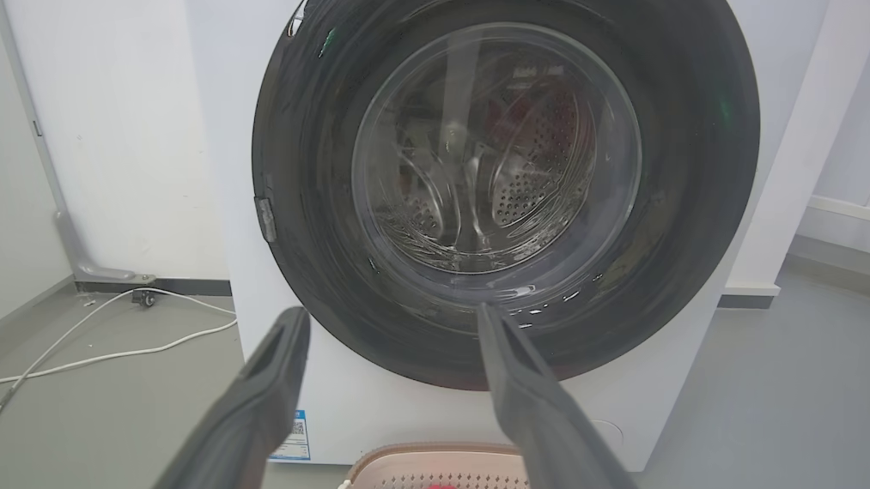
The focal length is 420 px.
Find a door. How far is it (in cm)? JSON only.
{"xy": [296, 164], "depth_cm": 42.1}
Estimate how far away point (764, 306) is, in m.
1.217
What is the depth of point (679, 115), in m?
0.383
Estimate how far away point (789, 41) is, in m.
0.379
